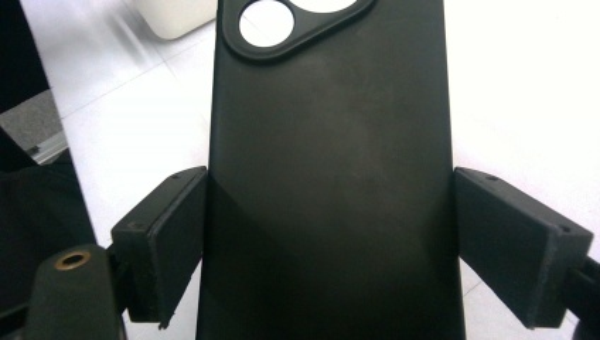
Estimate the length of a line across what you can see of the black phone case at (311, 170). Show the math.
Real span ≈ 6.6 cm
Opposite edges: (210, 170), (452, 170)
Span in pixels = 452 − 210 = 242 px
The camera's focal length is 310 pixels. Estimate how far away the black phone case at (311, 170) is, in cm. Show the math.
Depth = focal length × real span ÷ span in pixels = 310 × 6.6 ÷ 242 = 8.5 cm
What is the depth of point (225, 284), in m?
0.082
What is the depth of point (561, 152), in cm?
19.8
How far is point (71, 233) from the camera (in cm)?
23.9
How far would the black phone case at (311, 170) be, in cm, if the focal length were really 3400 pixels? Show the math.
Depth = focal length × real span ÷ span in pixels = 3400 × 6.6 ÷ 242 = 92.7 cm
